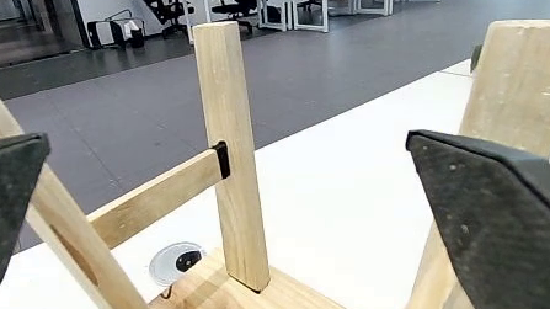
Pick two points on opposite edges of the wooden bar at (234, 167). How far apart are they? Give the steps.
Actual span ~ 21.3 cm
Opposite edges: (215, 24), (250, 287)
Span in the image = sqrt((250 - 215)**2 + (287 - 24)**2) = 265 px
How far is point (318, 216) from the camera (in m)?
0.437
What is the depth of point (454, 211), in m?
0.078
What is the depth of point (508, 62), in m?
0.167
